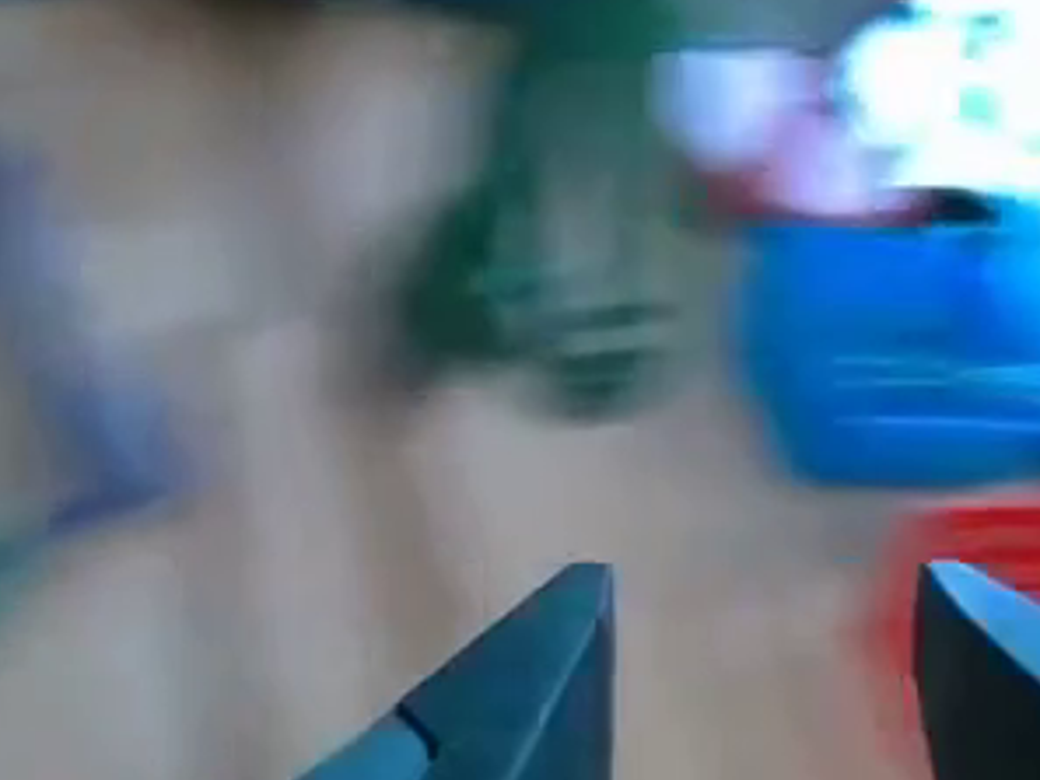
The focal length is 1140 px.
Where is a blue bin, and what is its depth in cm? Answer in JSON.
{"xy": [926, 379], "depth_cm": 50.3}
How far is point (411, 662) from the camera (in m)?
0.341
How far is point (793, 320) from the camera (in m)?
0.458
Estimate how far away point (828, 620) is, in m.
0.431
